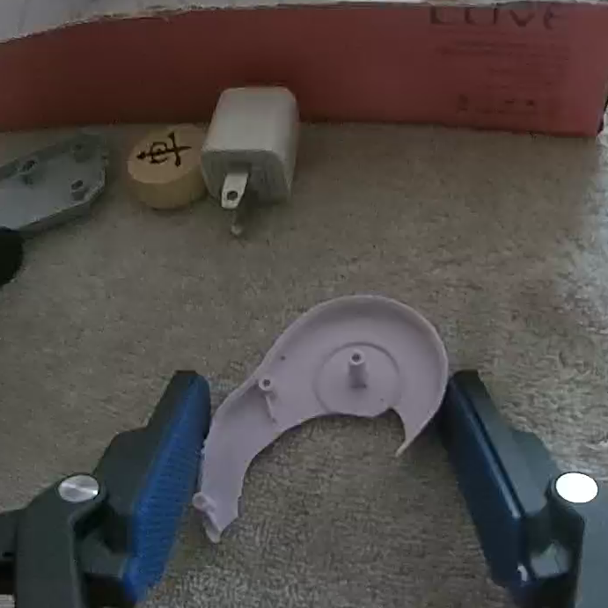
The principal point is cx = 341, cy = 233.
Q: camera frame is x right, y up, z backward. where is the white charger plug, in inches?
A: [-0.8, 1.2, -6.0]
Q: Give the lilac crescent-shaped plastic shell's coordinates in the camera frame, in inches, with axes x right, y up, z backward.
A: [0.4, -1.0, -4.9]
